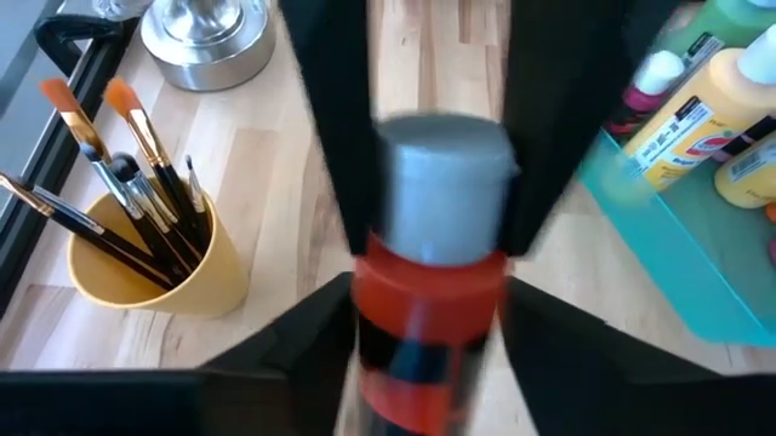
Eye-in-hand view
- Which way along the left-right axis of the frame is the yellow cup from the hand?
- left
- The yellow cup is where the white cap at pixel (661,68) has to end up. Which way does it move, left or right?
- left
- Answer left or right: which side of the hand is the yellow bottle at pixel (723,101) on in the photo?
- right
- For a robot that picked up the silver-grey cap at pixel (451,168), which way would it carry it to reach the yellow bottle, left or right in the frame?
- right
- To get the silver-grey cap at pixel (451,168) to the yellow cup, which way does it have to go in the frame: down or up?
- down
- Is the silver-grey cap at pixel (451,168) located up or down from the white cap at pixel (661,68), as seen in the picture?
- down
